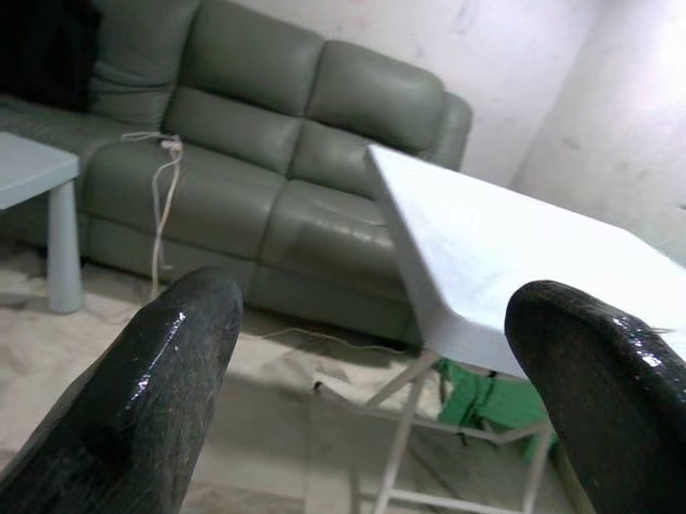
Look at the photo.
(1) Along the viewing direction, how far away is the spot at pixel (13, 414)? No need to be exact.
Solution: About 0.84 m from the camera.
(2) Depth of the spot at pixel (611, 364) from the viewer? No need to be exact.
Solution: Maybe 0.07 m.
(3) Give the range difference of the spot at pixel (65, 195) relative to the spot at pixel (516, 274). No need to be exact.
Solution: 0.44 m more distance.
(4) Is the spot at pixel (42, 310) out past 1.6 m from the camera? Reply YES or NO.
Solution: NO
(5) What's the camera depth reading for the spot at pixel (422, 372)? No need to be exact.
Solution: I'd say 0.82 m.
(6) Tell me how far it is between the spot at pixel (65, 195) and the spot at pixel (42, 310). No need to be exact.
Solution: I get 0.32 m.
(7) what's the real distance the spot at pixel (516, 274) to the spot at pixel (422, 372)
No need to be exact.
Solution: It's about 0.36 m.
